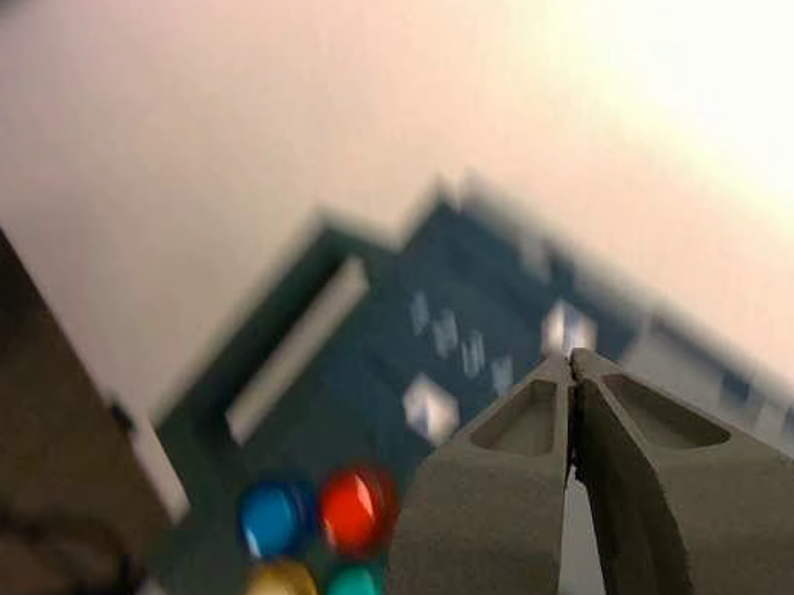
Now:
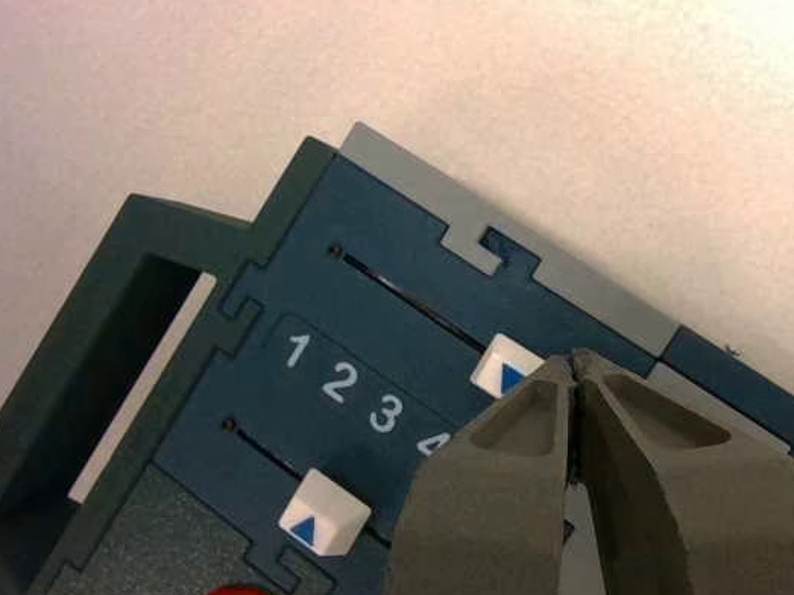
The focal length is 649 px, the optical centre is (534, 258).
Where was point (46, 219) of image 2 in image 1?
[206, 245]
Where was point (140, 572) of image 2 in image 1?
[292, 450]
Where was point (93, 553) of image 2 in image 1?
[261, 435]
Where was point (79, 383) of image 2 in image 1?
[264, 325]
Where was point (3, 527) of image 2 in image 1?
[195, 421]
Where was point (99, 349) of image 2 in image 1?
[281, 304]
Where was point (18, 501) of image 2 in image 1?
[206, 406]
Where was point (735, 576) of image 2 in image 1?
on the gripper
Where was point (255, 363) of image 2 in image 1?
[388, 314]
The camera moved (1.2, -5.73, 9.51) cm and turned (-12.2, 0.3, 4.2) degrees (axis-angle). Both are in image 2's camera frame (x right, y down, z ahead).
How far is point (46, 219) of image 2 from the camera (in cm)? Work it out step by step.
Same point in image 1: (206, 245)
Lens distortion: small
With the camera's turn undone = (206, 245) rotated by (12.2, -0.3, -4.2) degrees = (189, 129)
Disparity in x = 189 - 46 = 143 px
Pixels from centre = 189 - 534 = -345 px
Depth = (focal length · move right - pixels from centre · move ahead) / disparity = (649 · 1.2 - (-345) · 9.51) / 143 = (778.8 - (-3280.95)) / 143 = 4059.75 / 143 = 28.4 cm
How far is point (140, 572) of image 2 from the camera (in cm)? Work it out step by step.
Same point in image 1: (292, 450)
Lens distortion: small
With the camera's turn undone = (292, 450) rotated by (12.2, -0.3, -4.2) degrees = (307, 323)
Disparity in y = 323 - 572 = -249 px
Pixels from centre = 323 - 258 = 65 px
Depth = (focal length · move down - pixels from centre · move ahead) / disparity = (649 · (-5.73) - 65 · 9.51) / (-249) = (-3718.77 - 618.15) / (-249) = -4336.92 / (-249) = 17.4 cm
